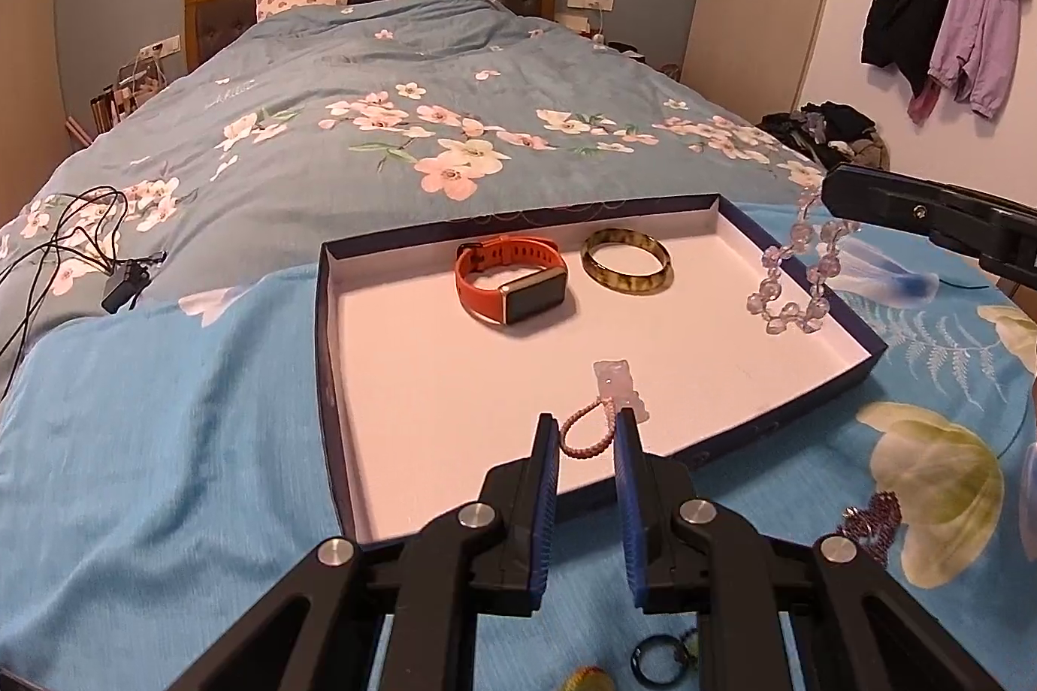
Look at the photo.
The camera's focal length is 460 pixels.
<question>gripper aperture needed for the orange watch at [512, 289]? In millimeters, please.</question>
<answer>63 millimeters</answer>
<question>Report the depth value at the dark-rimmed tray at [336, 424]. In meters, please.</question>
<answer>0.166 meters</answer>
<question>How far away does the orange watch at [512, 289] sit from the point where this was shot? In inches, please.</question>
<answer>9.5 inches</answer>
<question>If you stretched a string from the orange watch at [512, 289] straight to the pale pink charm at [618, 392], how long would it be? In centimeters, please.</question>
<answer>11.8 centimeters</answer>
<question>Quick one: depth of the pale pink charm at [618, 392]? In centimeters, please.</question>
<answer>13.8 centimeters</answer>
